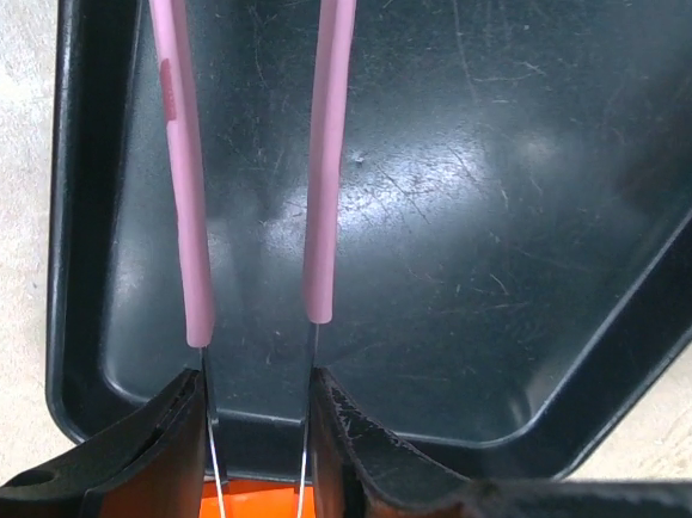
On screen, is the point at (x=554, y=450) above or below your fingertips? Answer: below
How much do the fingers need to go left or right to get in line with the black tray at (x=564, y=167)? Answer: right: 10.7 centimetres
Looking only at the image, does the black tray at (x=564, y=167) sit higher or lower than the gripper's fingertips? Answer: higher
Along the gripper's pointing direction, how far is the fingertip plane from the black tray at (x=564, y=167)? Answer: approximately 7.4 centimetres
